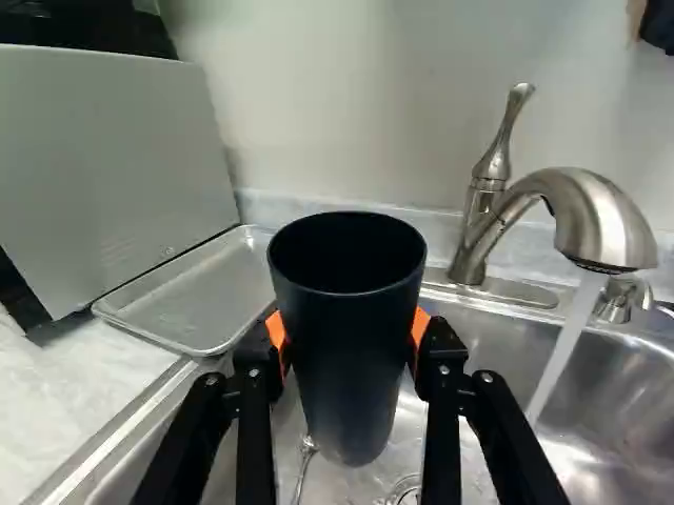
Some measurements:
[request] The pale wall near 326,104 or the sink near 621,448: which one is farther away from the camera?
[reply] The pale wall is the farther one.
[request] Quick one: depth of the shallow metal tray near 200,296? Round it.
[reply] About 40 cm from the camera.
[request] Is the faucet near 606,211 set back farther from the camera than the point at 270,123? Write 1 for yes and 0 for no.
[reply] 0
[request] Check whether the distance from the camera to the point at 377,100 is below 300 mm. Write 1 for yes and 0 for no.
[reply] 0
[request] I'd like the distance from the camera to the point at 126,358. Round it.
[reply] About 30 cm from the camera.
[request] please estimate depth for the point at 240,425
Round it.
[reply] That's 10 cm.
